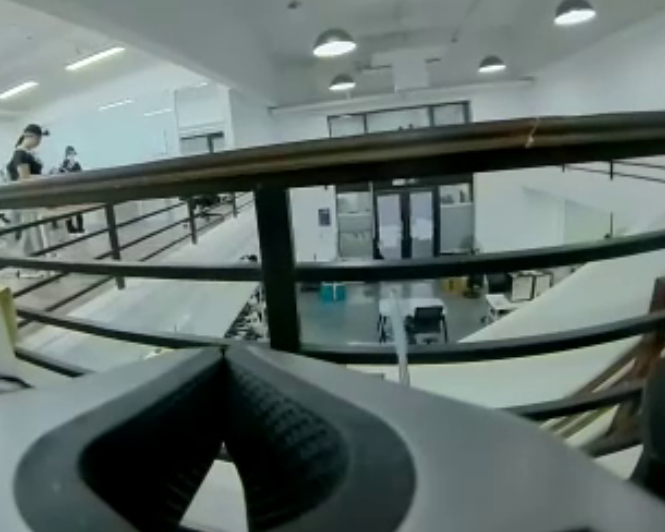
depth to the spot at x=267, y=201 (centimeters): 57.0
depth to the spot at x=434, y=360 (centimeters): 67.6
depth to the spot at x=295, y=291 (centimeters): 62.8
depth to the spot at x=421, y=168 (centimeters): 53.7
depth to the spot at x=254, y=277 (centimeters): 63.3
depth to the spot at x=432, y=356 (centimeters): 67.4
